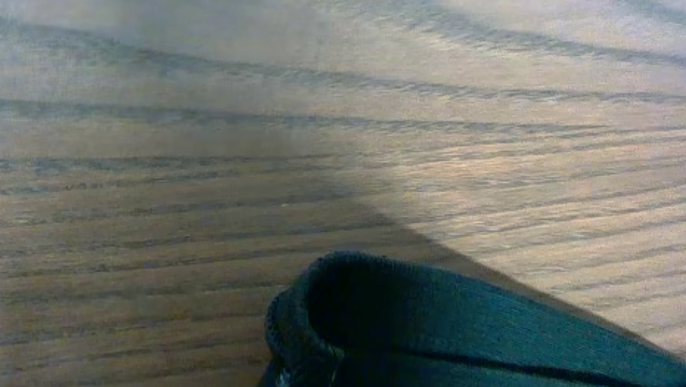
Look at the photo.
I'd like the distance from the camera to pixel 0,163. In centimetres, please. 9.8 cm
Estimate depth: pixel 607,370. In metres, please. 0.124 m
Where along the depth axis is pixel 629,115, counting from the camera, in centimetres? 15.1 cm
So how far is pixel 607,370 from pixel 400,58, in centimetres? 9.7 cm
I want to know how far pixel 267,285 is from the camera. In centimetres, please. 10.6 cm
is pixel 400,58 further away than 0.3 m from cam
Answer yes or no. No
